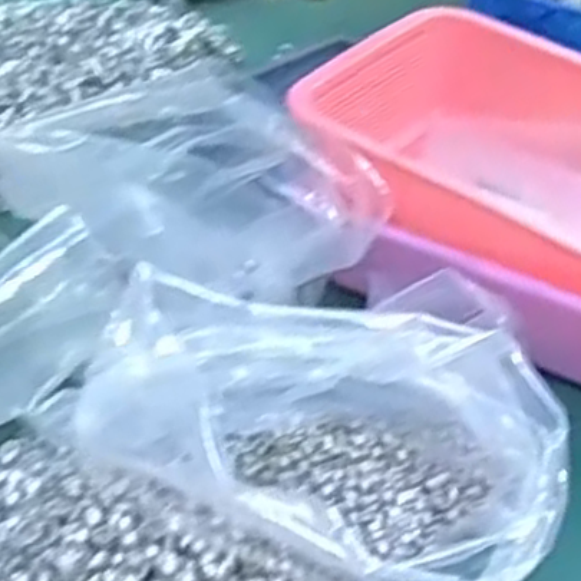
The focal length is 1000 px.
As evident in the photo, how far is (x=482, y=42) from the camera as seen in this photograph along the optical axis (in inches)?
31.14

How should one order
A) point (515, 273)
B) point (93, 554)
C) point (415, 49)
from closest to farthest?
1. point (93, 554)
2. point (515, 273)
3. point (415, 49)

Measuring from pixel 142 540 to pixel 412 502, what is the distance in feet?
0.502

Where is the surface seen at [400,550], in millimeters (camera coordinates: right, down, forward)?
(56, 132, 499)

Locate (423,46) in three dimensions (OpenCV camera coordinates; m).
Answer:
(0.106, -0.192, 0.798)

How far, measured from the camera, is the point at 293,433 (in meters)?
0.582

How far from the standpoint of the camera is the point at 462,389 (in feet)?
1.732

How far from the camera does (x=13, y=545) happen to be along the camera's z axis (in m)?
0.440

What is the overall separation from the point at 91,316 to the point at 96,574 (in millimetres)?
220

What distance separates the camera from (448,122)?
803 mm

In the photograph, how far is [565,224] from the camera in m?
0.759

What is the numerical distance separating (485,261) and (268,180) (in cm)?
15.2

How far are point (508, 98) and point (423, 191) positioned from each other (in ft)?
0.707

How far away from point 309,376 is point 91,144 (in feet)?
0.634

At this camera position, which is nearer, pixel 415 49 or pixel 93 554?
pixel 93 554

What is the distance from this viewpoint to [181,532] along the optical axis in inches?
18.67

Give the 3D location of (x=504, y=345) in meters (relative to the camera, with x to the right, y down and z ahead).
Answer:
(0.112, 0.029, 0.517)

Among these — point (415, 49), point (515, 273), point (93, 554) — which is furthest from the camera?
point (415, 49)

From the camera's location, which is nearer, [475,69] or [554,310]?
[554,310]

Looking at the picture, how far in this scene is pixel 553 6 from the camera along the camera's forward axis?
3.775 feet

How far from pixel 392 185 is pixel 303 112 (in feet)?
0.285

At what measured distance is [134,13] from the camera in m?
1.148
